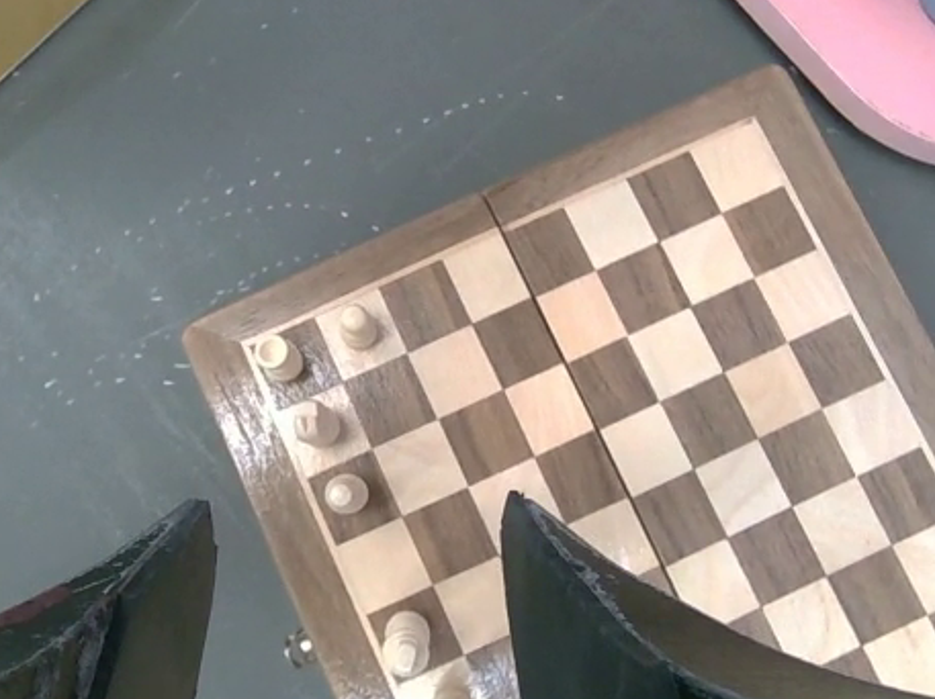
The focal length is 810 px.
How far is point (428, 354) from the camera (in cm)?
33.7
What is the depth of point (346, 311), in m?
0.32
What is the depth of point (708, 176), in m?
0.34
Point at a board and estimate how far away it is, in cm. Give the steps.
Pixel: (657, 336)
Edges: (309, 635), (933, 351)
Size in pixels = sqrt((933 - 309)^2 + (635 - 351)^2) = 686 px
Actual size: about 28.5 cm
Distance from the camera = focal length * actual size / size in pixels = 810 * 28.5 / 686 = 33.7 cm
